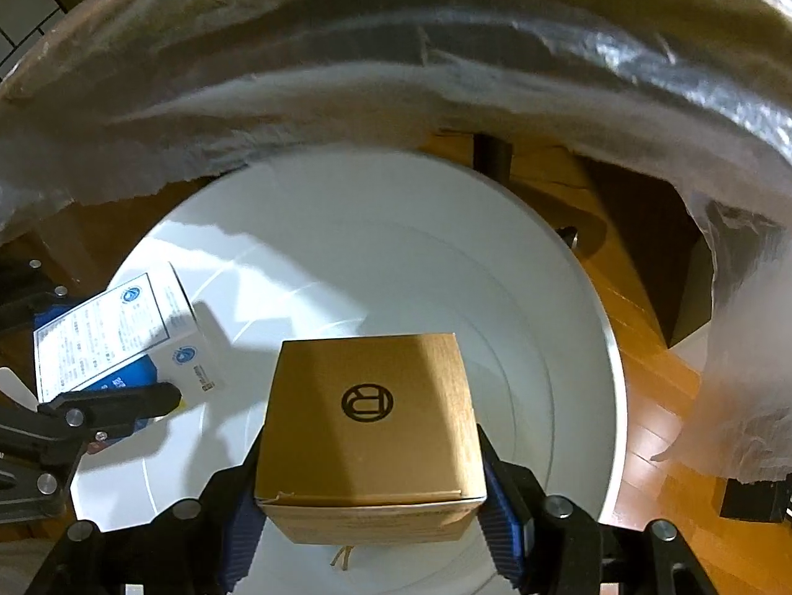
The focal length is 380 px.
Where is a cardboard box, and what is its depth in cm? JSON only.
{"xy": [369, 442], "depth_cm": 9.5}
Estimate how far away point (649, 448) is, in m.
0.750
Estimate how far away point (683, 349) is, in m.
0.787
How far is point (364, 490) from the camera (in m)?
0.086
